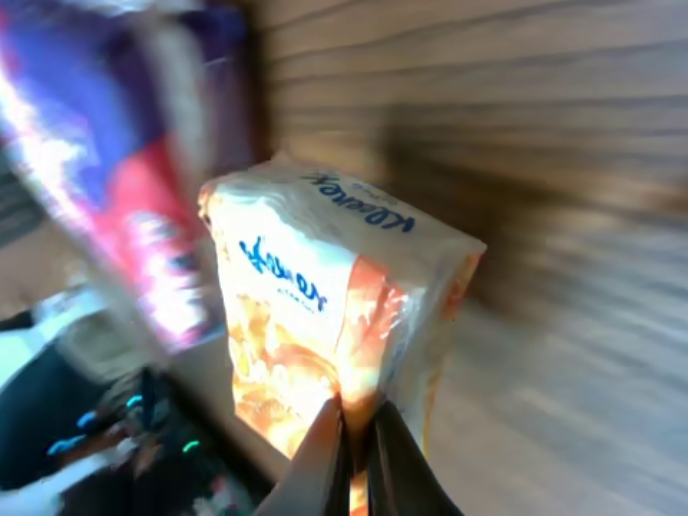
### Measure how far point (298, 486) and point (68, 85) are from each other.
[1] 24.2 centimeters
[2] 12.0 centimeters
2

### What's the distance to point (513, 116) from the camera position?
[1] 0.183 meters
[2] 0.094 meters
2

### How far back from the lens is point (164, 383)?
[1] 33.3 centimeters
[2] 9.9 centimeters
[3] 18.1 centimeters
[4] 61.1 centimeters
4

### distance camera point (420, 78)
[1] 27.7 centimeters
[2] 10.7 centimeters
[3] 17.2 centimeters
2

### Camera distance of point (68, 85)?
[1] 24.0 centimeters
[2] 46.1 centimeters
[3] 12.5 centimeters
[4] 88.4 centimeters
3

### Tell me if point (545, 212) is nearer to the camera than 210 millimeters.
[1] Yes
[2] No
1

